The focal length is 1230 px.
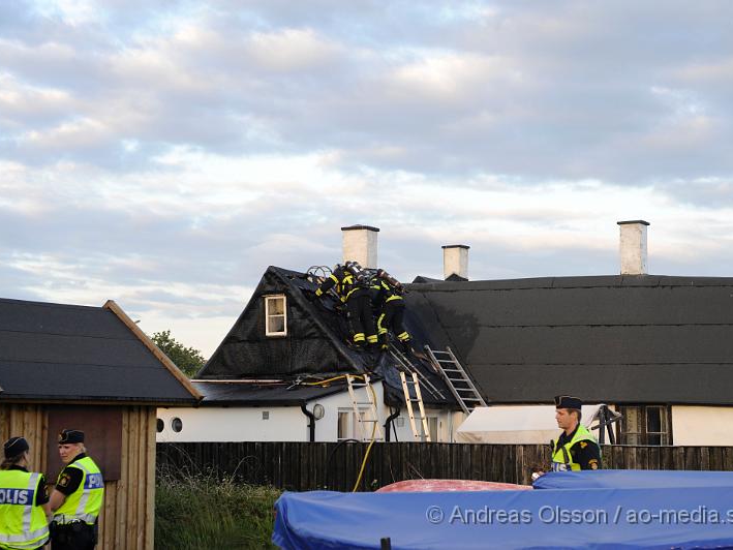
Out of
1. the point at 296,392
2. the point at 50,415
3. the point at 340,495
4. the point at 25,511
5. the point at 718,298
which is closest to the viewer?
the point at 340,495

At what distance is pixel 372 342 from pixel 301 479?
20.0ft

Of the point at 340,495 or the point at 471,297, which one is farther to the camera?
the point at 471,297

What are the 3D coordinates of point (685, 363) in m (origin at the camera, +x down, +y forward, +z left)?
(2.17, 30.28, -7.84)

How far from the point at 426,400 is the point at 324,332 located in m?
2.87

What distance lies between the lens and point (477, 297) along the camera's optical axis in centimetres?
3490

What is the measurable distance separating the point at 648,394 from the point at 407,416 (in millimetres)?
5816

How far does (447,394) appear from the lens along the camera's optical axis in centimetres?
3022

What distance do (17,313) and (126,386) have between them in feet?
5.61

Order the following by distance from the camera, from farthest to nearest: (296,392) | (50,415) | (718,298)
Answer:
(718,298) → (296,392) → (50,415)

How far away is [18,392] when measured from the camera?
47.0ft

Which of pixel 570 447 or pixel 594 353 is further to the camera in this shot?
pixel 594 353

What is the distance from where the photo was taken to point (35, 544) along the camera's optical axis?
11164mm

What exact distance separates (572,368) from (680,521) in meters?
23.0

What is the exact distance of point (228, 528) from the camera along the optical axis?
18.4m

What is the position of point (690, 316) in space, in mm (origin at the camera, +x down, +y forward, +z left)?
(1081, 31849, -8350)

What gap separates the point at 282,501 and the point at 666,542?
9.37 feet

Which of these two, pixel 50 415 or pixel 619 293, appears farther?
pixel 619 293

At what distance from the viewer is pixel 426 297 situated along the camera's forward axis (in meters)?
35.0

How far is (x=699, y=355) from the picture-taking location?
30410 millimetres

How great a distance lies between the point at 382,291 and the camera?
2993cm

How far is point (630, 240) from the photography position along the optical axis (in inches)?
1393

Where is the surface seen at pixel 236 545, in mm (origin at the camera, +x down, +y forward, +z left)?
(3948, 17970, 1902)
